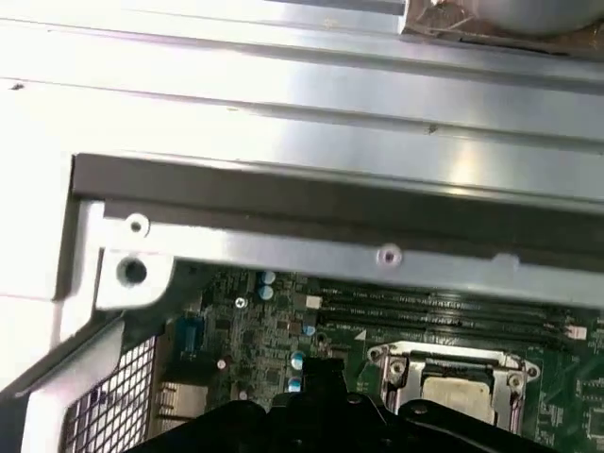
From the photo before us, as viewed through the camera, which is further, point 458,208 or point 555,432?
point 555,432

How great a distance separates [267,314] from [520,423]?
0.159 meters

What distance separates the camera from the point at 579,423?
0.717 ft

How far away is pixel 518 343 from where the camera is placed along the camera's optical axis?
0.716 ft

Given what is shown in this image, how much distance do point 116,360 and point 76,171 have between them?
0.045m

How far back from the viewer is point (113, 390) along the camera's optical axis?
14.5 cm

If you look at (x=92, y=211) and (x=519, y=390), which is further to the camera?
(x=519, y=390)

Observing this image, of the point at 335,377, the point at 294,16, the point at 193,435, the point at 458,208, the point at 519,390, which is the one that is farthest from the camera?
the point at 294,16

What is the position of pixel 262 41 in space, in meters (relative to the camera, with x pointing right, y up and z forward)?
(-0.024, 0.126, 0.247)

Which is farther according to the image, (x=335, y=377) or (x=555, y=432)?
(x=555, y=432)

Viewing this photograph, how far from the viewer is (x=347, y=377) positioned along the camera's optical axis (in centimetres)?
21.9

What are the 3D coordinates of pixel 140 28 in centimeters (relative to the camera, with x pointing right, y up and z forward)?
(-10.6, 13.4, 24.6)

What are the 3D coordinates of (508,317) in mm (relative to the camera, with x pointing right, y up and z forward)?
(122, -51, 218)

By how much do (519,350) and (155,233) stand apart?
0.226 meters

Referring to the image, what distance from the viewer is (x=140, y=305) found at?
7.5 cm

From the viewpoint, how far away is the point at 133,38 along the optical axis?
246 mm

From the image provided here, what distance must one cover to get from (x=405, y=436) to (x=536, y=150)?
230 mm

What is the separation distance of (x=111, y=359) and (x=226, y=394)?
146mm

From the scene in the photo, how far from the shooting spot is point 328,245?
73 millimetres

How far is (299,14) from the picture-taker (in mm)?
248

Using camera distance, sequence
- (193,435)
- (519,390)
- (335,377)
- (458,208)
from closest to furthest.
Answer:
(458,208)
(193,435)
(335,377)
(519,390)

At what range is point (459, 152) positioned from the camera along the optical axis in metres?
0.249

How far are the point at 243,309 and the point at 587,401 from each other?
210 mm
